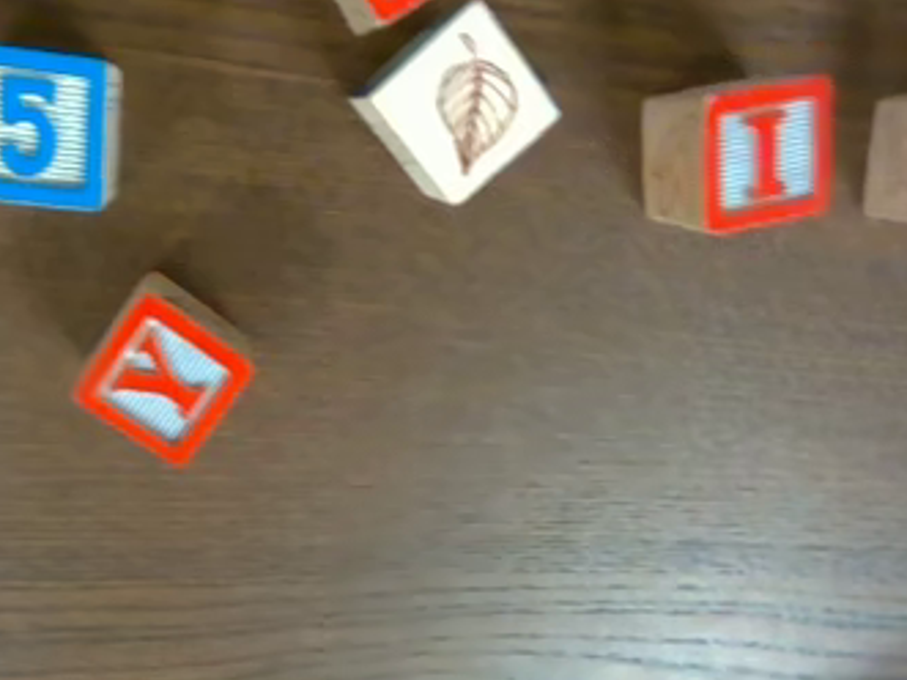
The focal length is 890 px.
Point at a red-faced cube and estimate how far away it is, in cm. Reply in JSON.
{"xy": [163, 382], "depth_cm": 20.0}
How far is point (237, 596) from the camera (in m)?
0.26
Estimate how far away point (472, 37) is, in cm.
18.3
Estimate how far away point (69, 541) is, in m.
0.24
